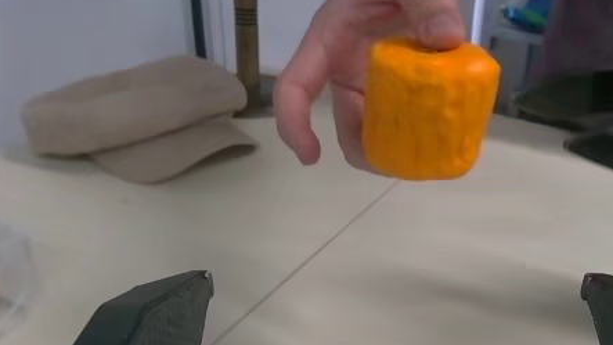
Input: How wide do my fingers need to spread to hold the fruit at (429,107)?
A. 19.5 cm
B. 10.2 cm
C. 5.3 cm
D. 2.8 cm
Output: C. 5.3 cm
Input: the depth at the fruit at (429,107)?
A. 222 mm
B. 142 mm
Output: A. 222 mm
